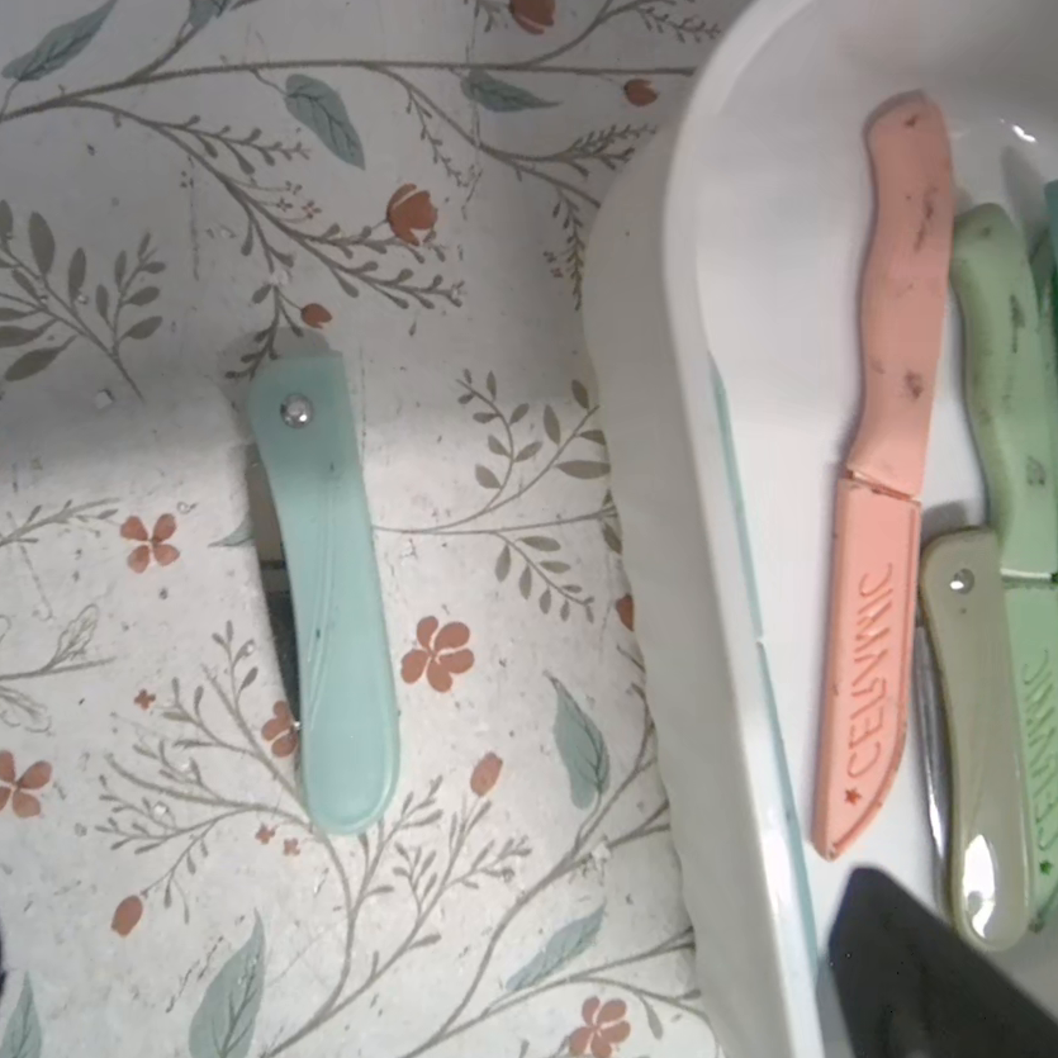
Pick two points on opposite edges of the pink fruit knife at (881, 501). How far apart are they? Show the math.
Real size ≈ 17.0 cm
Endpoints: (854, 838), (916, 92)
Size in the image = sqrt((916 - 854)^2 + (838 - 92)^2) = 749 px
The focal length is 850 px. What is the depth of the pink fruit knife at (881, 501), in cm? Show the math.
Depth = focal length * real size / size in the image = 850 * 17.0 / 749 = 19.3 cm
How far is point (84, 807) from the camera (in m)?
0.180
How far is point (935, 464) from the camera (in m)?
0.216
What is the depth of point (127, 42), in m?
0.178
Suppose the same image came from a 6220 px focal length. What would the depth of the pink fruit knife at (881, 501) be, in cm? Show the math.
Depth = focal length * real size / size in the image = 6220 * 17.0 / 749 = 141.2 cm
